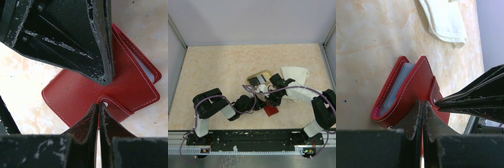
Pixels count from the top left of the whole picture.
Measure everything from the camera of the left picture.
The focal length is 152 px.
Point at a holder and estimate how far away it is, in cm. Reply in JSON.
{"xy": [94, 91], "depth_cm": 15.0}
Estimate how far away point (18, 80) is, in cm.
18.3
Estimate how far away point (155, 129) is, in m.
0.17
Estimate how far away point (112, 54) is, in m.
0.13
